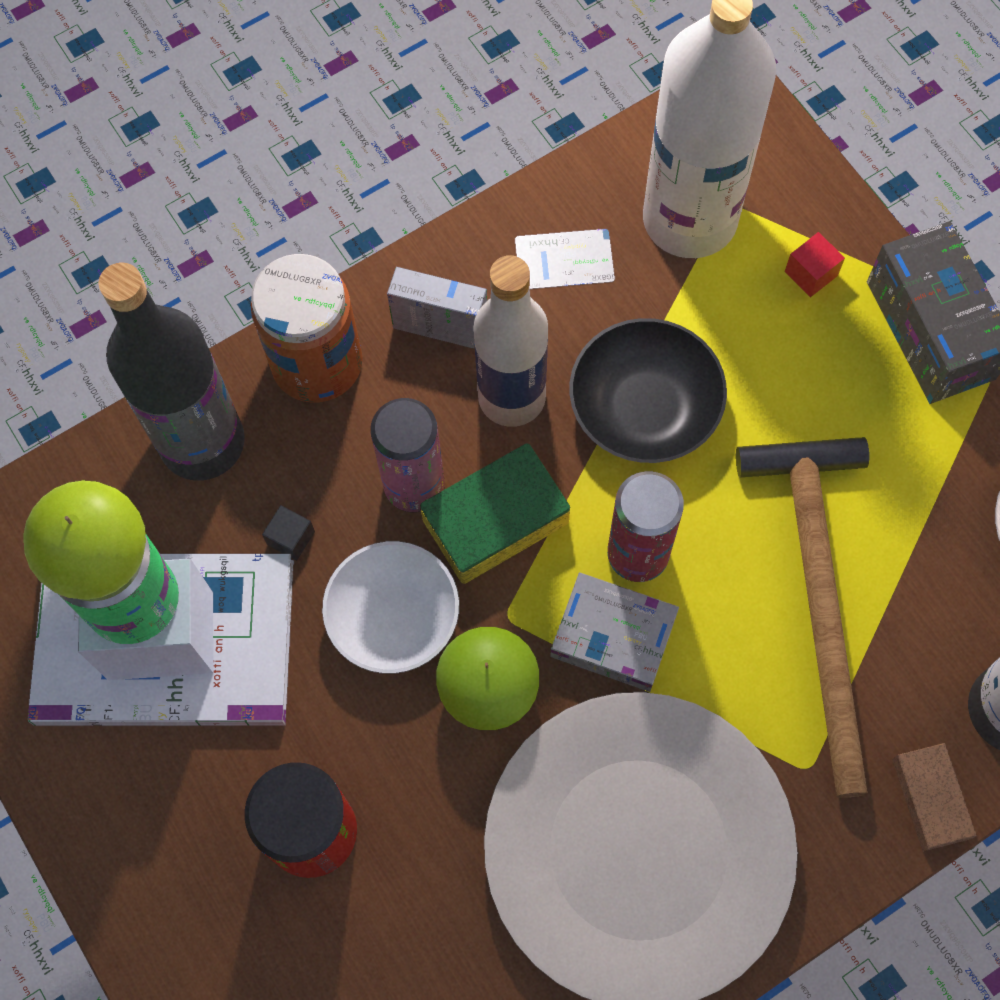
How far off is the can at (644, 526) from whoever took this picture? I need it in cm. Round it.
about 123 centimetres
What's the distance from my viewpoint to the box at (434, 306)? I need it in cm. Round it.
about 137 centimetres
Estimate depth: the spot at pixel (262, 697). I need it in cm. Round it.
about 131 centimetres
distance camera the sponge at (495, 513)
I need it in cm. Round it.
about 134 centimetres
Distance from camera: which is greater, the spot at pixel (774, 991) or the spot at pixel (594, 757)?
the spot at pixel (774, 991)
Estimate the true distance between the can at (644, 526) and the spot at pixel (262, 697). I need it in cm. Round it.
about 35 centimetres
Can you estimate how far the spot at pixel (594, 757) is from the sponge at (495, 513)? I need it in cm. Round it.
about 22 centimetres
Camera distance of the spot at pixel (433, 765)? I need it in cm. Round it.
about 131 centimetres
